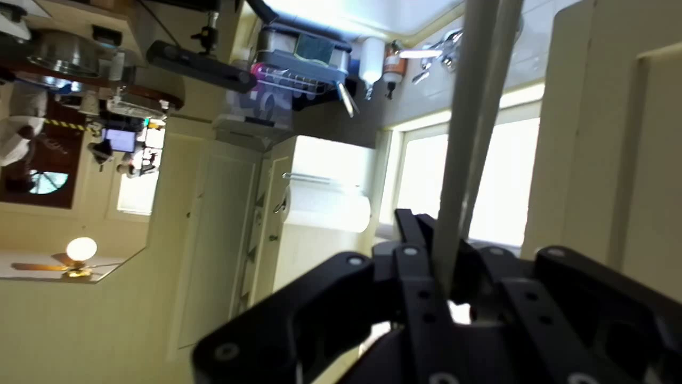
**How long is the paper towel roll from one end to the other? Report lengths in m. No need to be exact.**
close to 0.3 metres

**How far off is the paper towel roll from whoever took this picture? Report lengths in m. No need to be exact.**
Somewhere near 1.3 metres.

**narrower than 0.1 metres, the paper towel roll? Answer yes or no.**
No.

